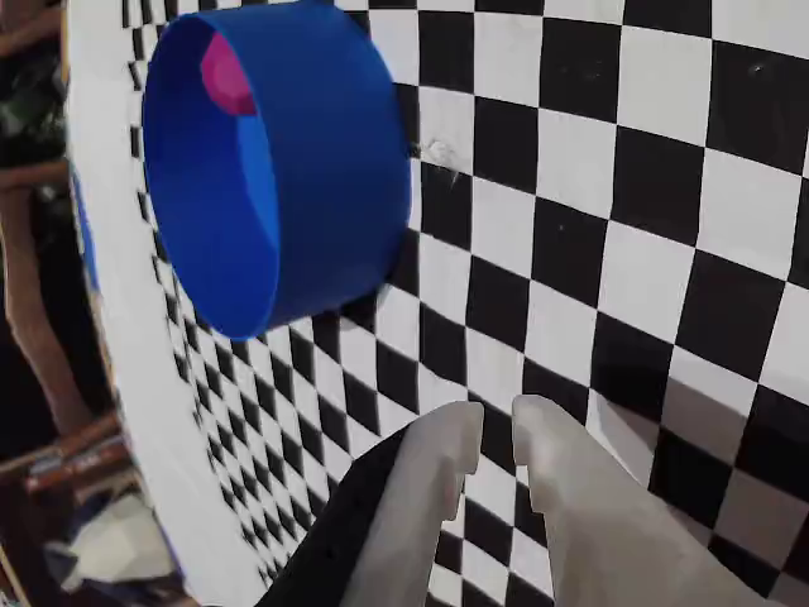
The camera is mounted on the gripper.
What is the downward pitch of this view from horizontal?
35°
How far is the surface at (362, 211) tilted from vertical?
3°
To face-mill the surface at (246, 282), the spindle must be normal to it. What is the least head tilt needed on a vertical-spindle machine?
87°
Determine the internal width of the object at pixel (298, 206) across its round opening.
9.9 cm
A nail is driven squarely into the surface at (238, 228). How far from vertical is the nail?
88°
